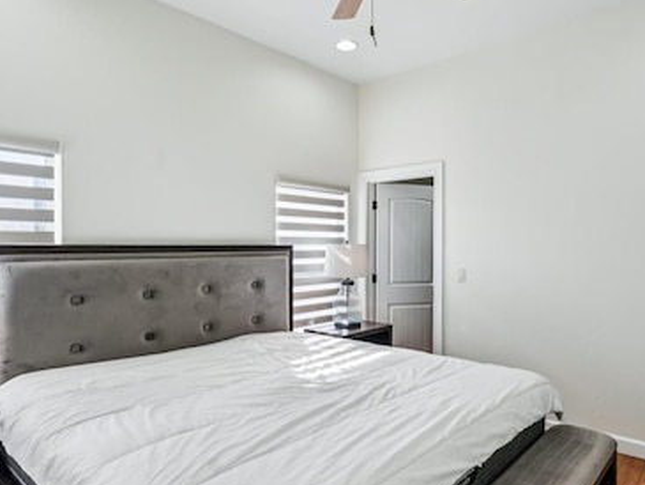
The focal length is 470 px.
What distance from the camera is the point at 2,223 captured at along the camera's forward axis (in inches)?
103

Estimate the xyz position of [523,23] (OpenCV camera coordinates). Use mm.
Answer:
(1454, -1561, 3242)

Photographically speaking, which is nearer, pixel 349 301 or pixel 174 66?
pixel 174 66

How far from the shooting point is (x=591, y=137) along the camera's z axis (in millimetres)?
3056

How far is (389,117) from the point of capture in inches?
171

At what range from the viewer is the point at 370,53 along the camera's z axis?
3897 mm

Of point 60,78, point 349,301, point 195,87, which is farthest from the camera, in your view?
point 349,301

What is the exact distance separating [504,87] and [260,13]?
1.88 m

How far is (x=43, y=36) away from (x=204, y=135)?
104 centimetres

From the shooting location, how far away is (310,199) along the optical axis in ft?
13.9

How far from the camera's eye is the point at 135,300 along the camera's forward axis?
9.41 feet

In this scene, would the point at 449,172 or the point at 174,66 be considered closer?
the point at 174,66

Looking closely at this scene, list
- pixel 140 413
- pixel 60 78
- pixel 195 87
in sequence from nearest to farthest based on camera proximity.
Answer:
1. pixel 140 413
2. pixel 60 78
3. pixel 195 87

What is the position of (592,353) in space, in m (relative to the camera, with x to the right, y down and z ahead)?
(1.87, 0.76, 3.04)

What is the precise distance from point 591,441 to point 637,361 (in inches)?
48.1

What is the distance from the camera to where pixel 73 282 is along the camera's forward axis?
2.66m

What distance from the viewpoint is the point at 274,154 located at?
3.87 metres

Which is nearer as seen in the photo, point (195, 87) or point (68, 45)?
point (68, 45)

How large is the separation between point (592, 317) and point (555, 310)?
25 centimetres

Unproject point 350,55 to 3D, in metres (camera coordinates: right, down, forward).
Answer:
(0.26, -1.57, 3.95)

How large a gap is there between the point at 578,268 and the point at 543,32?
1.74m

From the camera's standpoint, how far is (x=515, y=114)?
346 cm

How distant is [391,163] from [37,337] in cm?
302
